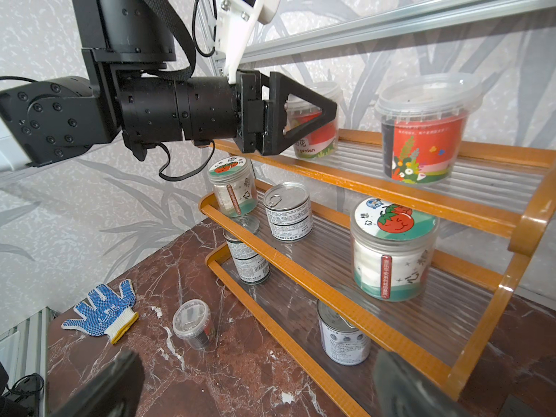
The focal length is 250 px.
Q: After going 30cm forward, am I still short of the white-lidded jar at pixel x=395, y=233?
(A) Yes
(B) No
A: B
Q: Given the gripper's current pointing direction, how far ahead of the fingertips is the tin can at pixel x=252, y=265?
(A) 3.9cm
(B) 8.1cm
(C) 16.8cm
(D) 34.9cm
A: D
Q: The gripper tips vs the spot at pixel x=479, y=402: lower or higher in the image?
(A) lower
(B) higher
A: B
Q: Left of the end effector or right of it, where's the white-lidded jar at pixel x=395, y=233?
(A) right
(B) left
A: A
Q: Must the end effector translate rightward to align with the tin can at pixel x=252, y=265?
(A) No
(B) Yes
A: A
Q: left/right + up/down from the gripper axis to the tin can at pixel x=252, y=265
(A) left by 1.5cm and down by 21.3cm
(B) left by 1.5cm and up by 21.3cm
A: A
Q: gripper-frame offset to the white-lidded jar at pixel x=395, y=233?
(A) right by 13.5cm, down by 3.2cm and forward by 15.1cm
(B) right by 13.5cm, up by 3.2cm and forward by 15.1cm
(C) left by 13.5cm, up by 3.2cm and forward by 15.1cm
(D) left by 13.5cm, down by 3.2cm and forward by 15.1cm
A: A
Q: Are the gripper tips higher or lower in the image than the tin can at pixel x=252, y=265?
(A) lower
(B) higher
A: A
